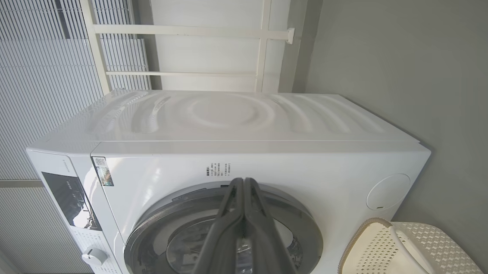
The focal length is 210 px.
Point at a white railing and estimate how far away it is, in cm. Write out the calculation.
Position in the image: (262, 34)
Endpoints: (90, 44), (266, 44)
Size in the image = 266 - 90 = 176 px
True size ~ 89.7 cm
Depth = focal length * true size / size in the image = 210 * 89.7 / 176 = 107.0 cm
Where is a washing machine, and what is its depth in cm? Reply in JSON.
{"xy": [139, 162], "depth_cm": 39.3}
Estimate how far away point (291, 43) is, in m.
1.116
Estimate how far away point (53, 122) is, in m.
1.390
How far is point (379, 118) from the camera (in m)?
0.605
